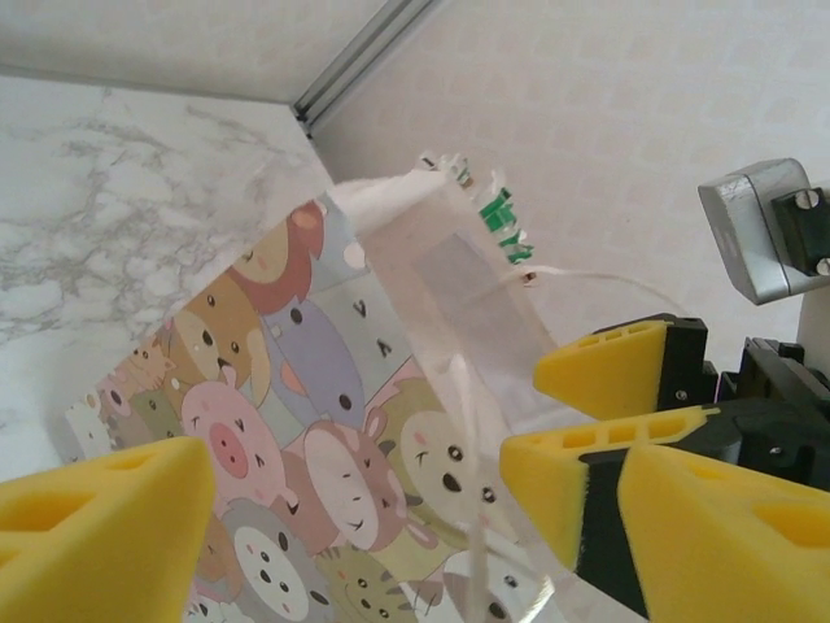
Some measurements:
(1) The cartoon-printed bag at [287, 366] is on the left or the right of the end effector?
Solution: Left
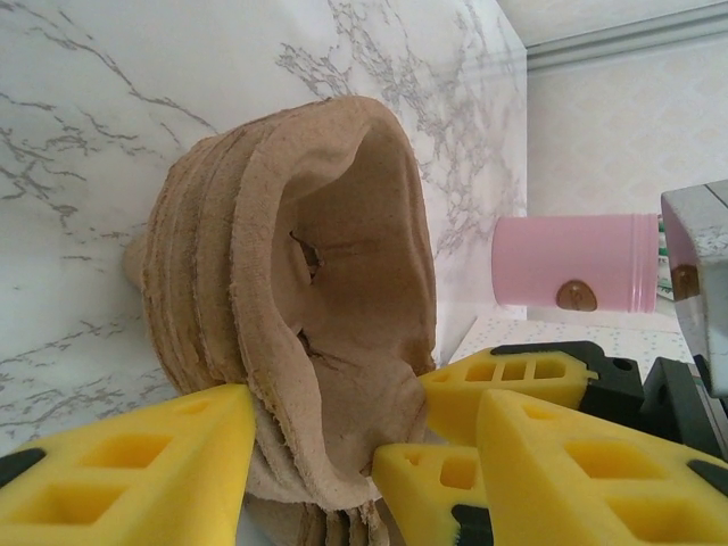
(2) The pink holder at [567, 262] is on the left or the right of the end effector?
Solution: Right
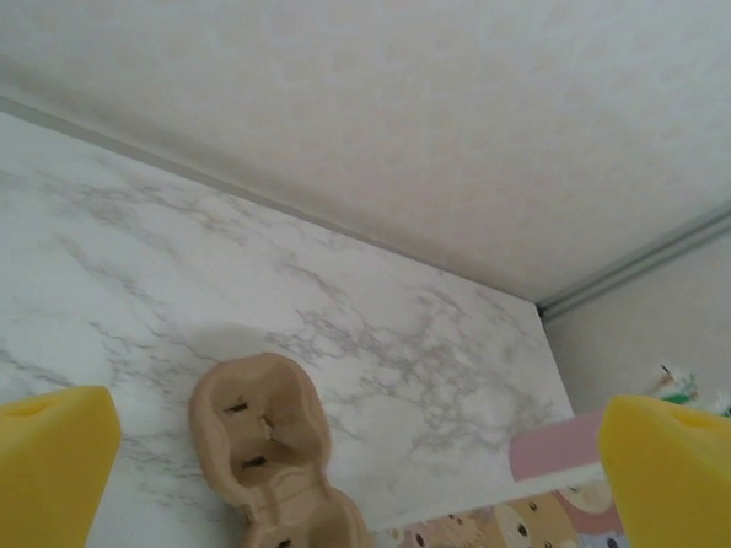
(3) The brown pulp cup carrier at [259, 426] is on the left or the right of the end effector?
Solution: Left
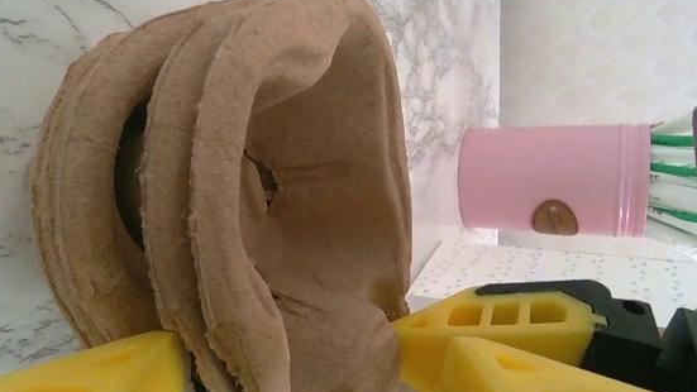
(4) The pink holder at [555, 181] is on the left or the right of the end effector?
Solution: Right
